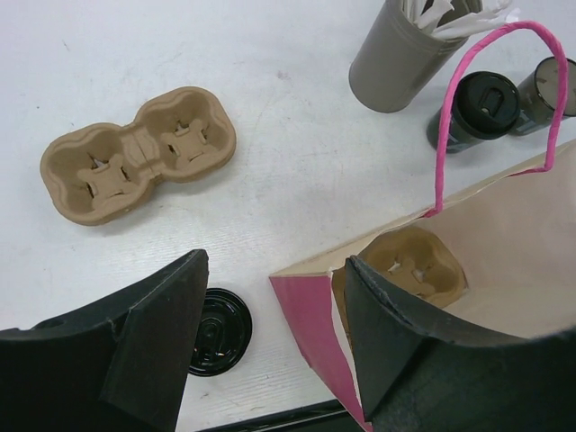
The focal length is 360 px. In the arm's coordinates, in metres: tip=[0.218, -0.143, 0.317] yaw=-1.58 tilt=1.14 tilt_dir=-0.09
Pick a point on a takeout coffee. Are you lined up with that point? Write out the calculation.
Takeout coffee: at (477, 110)
Where the gripper would land if it went straight down: (245, 291)
Gap right in the image ≈ 0.261 m
Gap up in the image ≈ 0.210 m
Image right, in the arm's axes = (cos(yaw), sin(yaw)) = (cos(-1.58), sin(-1.58)) = (-0.009, -1.000)
Image up, in the arm's axes = (-sin(yaw), cos(yaw)) = (1.000, -0.009)
Move = gap right · image right + gap up · image up = 0.261 · (-0.009, -1.000) + 0.210 · (1.000, -0.009) = (0.208, -0.263) m
New position = tip + move = (0.218, -0.143) + (0.208, -0.263) = (0.426, -0.406) m
Length of the move = √(0.208² + (-0.263)²) = 0.335 m
Lined up (within 0.02 m)? 0.335 ≥ 0.02, so no
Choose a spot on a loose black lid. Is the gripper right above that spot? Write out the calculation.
Loose black lid: at (216, 330)
Where the gripper would land if it went straight down: (245, 291)
Gap right in the image ≈ -0.033 m
Gap up in the image ≈ -0.045 m
Image right, in the arm's axes = (cos(yaw), sin(yaw)) = (cos(-1.58), sin(-1.58)) = (-0.009, -1.000)
Image up, in the arm's axes = (-sin(yaw), cos(yaw)) = (1.000, -0.009)
Move = gap right · image right + gap up · image up = -0.033 · (-0.009, -1.000) + (-0.045) · (1.000, -0.009) = (-0.045, 0.033) m
New position = tip + move = (0.218, -0.143) + (-0.045, 0.033) = (0.173, -0.110) m
Length of the move = √((-0.045)² + 0.033²) = 0.056 m
Lined up (within 0.02 m)? 0.056 ≥ 0.02, so no
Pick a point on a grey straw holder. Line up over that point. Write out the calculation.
Grey straw holder: at (400, 54)
Where the gripper would land if it went straight down: (245, 291)
Gap right in the image ≈ 0.165 m
Gap up in the image ≈ 0.269 m
Image right, in the arm's axes = (cos(yaw), sin(yaw)) = (cos(-1.58), sin(-1.58)) = (-0.009, -1.000)
Image up, in the arm's axes = (-sin(yaw), cos(yaw)) = (1.000, -0.009)
Move = gap right · image right + gap up · image up = 0.165 · (-0.009, -1.000) + 0.269 · (1.000, -0.009) = (0.268, -0.167) m
New position = tip + move = (0.218, -0.143) + (0.268, -0.167) = (0.486, -0.310) m
Length of the move = √(0.268² + (-0.167)²) = 0.316 m
Lined up to begin with (within 0.02 m)? 0.316 ≥ 0.02, so no
